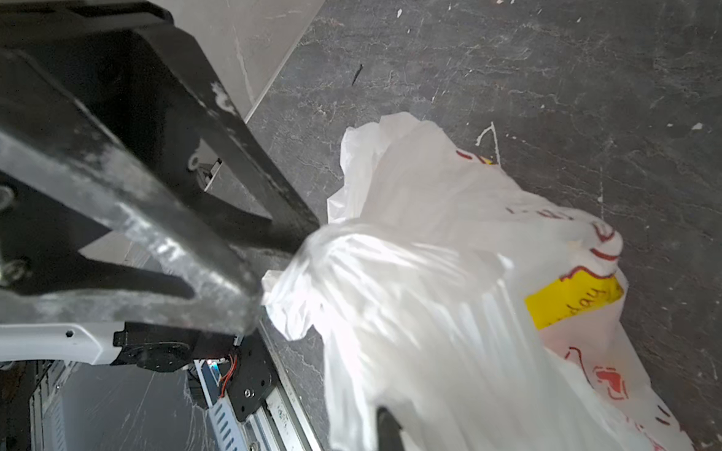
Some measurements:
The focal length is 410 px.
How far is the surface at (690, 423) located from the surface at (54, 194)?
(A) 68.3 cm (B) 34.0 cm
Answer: B
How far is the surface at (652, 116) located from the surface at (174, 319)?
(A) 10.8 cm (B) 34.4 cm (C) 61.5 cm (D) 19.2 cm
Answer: B
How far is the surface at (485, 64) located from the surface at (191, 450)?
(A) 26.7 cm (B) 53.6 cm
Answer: B
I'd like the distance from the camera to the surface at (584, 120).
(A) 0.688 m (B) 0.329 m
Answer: B
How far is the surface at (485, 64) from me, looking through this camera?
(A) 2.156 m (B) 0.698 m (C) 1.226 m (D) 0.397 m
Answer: D
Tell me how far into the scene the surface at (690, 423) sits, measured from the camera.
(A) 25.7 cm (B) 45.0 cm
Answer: A
